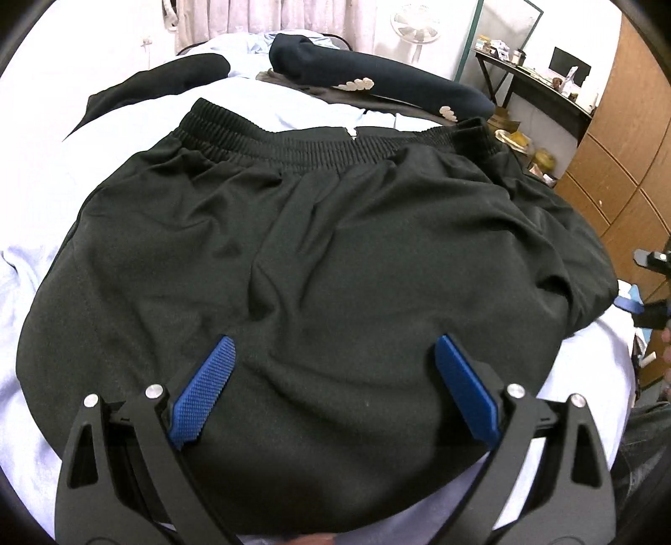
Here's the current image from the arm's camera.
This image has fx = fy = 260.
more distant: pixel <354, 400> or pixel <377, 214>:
pixel <377, 214>
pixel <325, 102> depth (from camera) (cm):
37.8
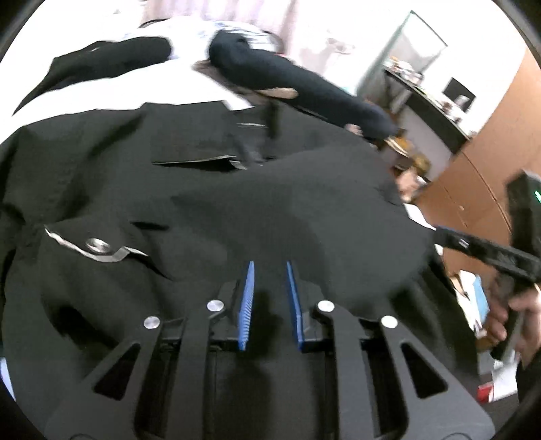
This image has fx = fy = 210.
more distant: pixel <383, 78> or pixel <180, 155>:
pixel <383, 78>
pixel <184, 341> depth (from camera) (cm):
6.1
